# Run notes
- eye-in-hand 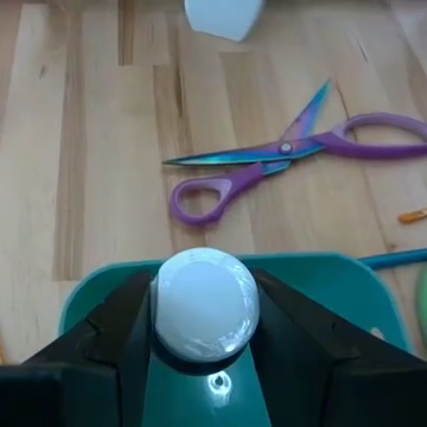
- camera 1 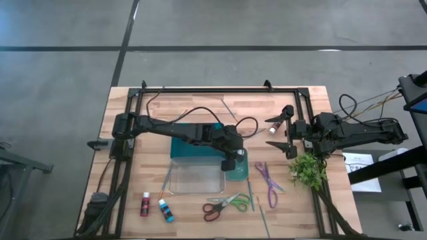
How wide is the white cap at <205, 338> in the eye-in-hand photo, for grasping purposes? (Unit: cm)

About 2.4 cm.

